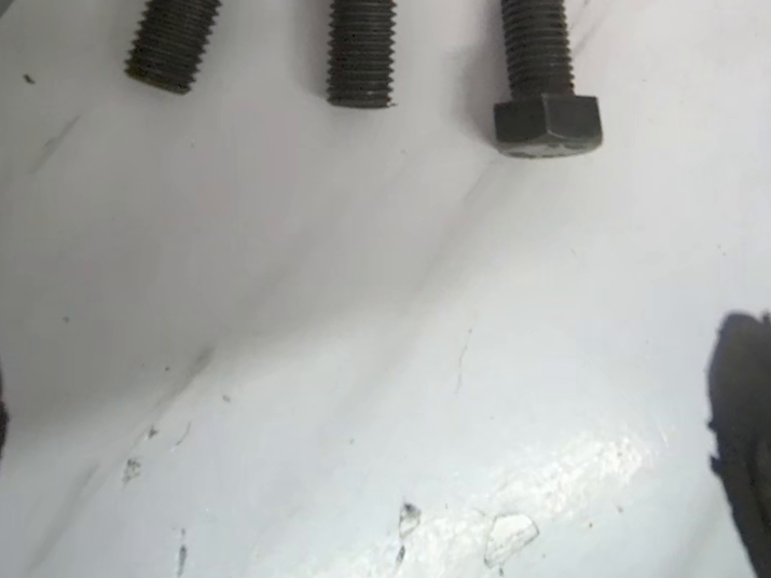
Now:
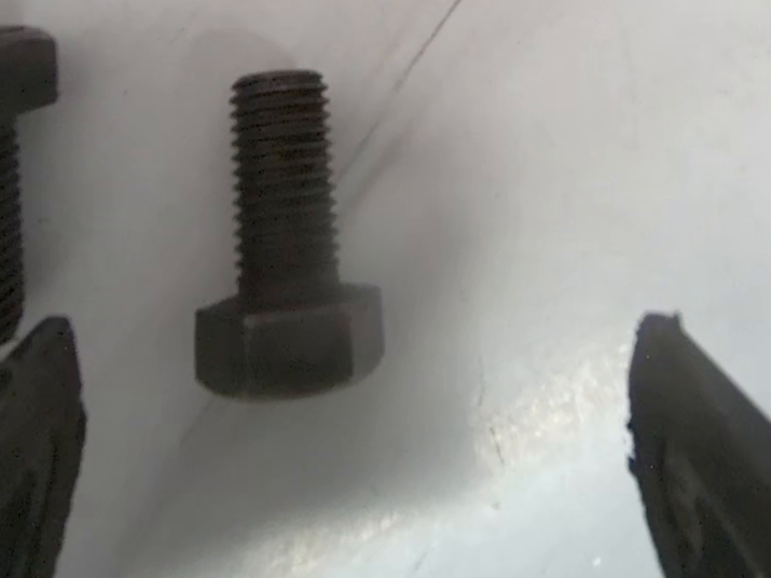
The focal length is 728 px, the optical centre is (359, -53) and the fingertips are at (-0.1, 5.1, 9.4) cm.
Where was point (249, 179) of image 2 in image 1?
[527, 27]
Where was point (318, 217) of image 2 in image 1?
[565, 52]
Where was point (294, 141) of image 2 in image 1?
[551, 9]
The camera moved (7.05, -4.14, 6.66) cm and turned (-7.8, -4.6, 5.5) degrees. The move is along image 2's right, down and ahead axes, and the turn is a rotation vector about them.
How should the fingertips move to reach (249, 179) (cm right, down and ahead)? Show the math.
Match in image 1: (527, 27)
Lens distortion: small
Without the rotation = (527, 27) rotated by (7.8, 4.6, -5.5) degrees = (591, -91)
Shift in x = 591 − 249 = 342 px
Pixels from centre = 591 − 359 = 232 px
Depth = (focal length × move right − pixels from centre × move ahead) / shift = (728 × 7.05 − 232 × 6.66) / 342 = (5132.4 − 1545.12) / 342 = 3587.28 / 342 = 10.5 cm
Right of the camera ≈ -1.6 cm
Down from the camera ≈ 3.1 cm
Offset = (right, down, depth) − fingertips = (-1.6, 3.1, 10.5) − (-0.1, 5.1, 9.4) = (-1.5, -2.0, 1.1) cm
If I closed now, would that point be between the fingertips? no
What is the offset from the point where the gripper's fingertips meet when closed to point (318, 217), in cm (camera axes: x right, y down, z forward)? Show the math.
Match in image 1: (565, 52)
Lens distortion: small
Without the rotation = (565, 52) rotated by (7.8, 4.6, -5.5) degrees = (632, -70)
Shift in x = 632 − 318 = 314 px
Pixels from centre = 632 − 359 = 273 px
Depth = (focal length × move right − pixels from centre × move ahead) / shift = (728 × 7.05 − 273 × 6.66) / 314 = (5132.4 − 1818.18) / 314 = 3314.22 / 314 = 10.6 cm
Right of the camera ≈ -0.6 cm
Down from the camera ≈ 3.6 cm
Offset = (right, down, depth) − fingertips = (-0.6, 3.6, 10.6) − (-0.1, 5.1, 9.4) = (-0.5, -1.5, 1.2) cm
If I closed now, would that point be between the fingertips? no
